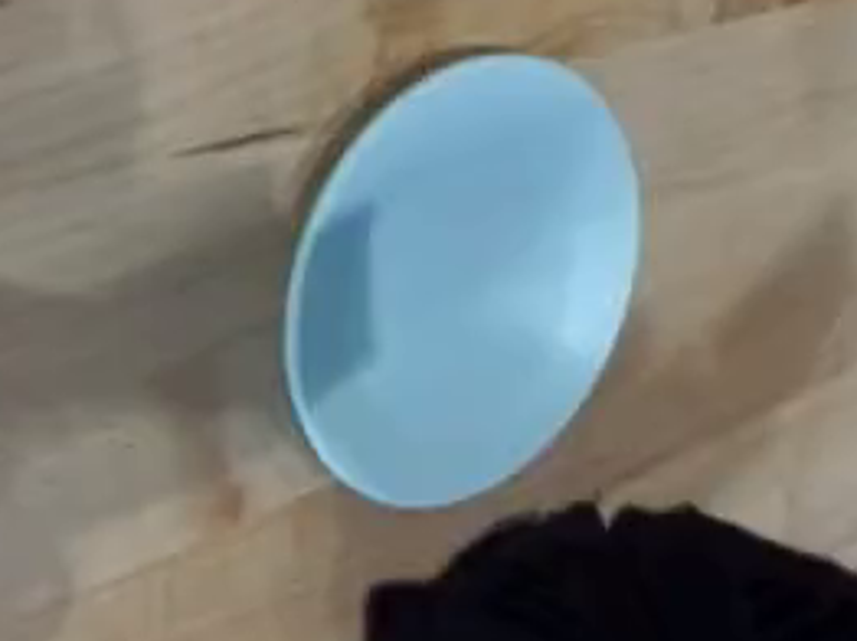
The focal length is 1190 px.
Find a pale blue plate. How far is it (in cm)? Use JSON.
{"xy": [469, 240], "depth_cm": 28.9}
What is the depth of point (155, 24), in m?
0.23
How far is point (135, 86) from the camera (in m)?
0.23
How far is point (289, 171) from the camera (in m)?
0.26
